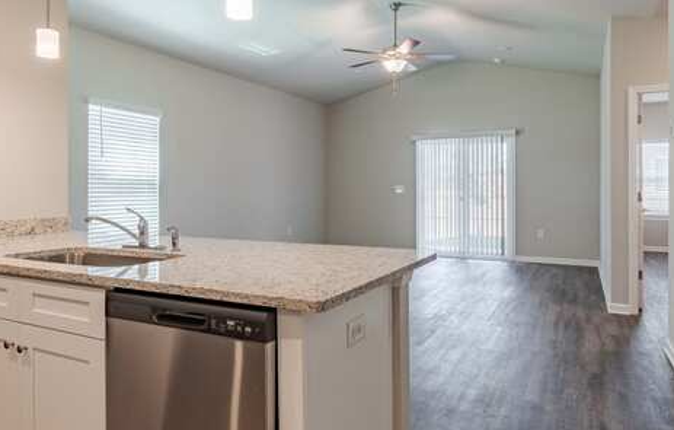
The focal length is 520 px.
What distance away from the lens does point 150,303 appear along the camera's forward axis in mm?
1596

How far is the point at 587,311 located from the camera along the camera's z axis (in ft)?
16.5

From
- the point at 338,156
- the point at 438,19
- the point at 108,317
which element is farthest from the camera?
the point at 338,156

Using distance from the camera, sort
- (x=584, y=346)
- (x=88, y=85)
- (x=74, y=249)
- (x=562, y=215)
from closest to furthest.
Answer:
(x=74, y=249)
(x=584, y=346)
(x=88, y=85)
(x=562, y=215)

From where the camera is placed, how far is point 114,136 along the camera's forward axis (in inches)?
219

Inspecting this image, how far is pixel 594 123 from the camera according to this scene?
7829 millimetres

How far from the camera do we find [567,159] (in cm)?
806

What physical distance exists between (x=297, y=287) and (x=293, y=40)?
542 cm

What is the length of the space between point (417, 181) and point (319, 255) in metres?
7.27

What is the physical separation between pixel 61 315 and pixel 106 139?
4143 millimetres

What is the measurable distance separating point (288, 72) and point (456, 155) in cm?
322

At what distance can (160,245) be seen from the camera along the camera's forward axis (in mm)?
2467

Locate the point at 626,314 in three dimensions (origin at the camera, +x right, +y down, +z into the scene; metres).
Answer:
(2.62, 0.89, 4.85)

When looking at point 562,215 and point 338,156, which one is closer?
point 562,215

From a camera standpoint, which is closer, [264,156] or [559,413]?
[559,413]

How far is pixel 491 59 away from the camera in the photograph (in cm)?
800

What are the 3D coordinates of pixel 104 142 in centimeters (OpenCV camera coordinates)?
(-245, -77, 544)

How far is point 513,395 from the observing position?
118 inches

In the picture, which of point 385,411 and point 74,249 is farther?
point 74,249

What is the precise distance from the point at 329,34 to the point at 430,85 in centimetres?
311

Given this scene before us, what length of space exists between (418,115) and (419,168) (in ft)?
3.01

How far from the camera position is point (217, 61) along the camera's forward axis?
6700mm

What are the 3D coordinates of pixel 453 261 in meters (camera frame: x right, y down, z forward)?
(1.82, 0.72, 8.29)
